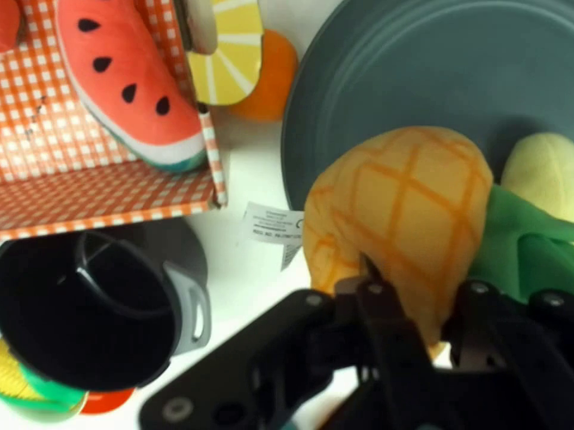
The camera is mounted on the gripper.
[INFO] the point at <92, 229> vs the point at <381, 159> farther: the point at <92, 229>
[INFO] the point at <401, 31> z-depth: 0.259 m
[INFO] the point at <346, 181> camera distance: 0.151 m
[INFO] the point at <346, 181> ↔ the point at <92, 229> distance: 0.163 m
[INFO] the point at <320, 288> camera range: 0.162 m
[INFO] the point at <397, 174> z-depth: 0.142 m
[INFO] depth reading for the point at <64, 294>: 0.328 m
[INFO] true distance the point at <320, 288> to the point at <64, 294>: 0.241 m
